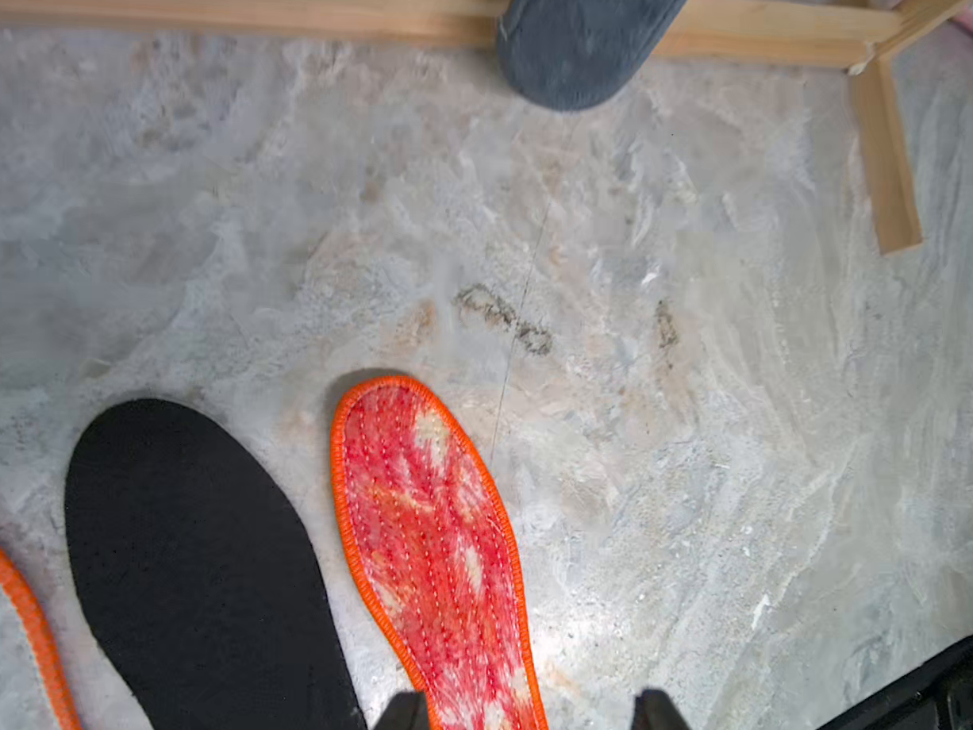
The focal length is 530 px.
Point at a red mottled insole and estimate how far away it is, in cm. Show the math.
Location: (427, 536)
Edges: (395, 650), (524, 607)
Apparent size = √((524 − 395)² + (650 − 607)²) = 136 px
Actual size ≈ 6.3 cm
Depth = focal length × actual size ÷ apparent size = 530 × 6.3 ÷ 136 = 24.6 cm
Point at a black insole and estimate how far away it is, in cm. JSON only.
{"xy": [199, 586], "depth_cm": 21.3}
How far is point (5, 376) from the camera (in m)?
0.197
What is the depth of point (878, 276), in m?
0.396
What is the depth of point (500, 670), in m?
0.257
